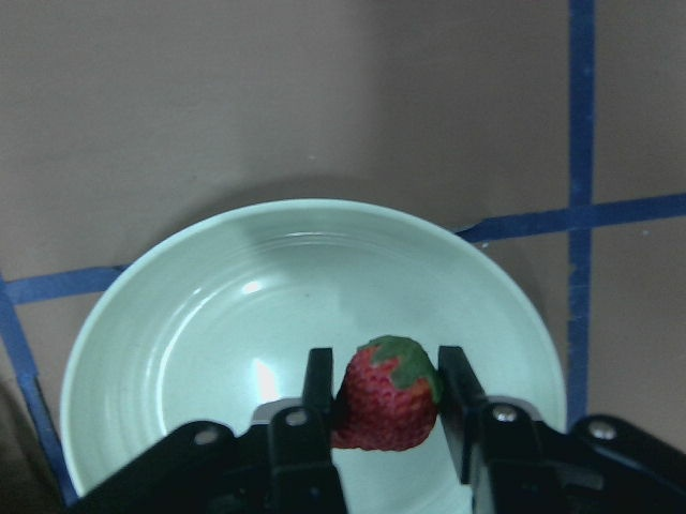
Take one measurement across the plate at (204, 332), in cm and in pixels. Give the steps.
Actual size: about 16.9 cm
Edge pixels: (69, 362), (528, 300)
Size in the image = sqrt((528 - 69)^2 + (362 - 300)^2) = 463 px
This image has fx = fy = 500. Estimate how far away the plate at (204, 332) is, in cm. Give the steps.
Distance = focal length * actual size / size in the image = 500 * 16.9 / 463 = 18.3 cm
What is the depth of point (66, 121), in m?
0.180
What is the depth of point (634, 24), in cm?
18.4
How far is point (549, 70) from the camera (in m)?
0.186
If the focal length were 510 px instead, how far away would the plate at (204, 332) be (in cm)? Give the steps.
Distance = focal length * actual size / size in the image = 510 * 16.9 / 463 = 18.6 cm
